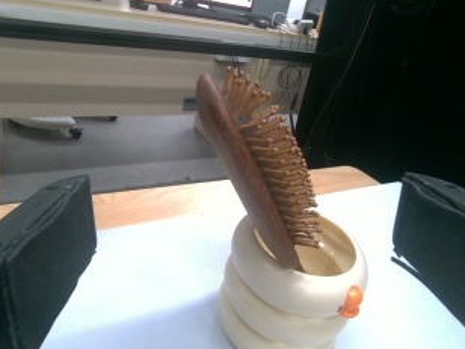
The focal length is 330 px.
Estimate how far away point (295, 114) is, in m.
1.81
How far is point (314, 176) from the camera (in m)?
0.59
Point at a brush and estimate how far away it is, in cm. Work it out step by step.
Location: (248, 133)
Endpoints: (232, 182), (298, 148)
Size in the image = √((298 - 232)² + (182 - 148)²) = 74 px
True size ≈ 3.9 cm
Depth = focal length × true size / size in the image = 330 × 3.9 / 74 = 17.4 cm
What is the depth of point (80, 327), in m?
0.26
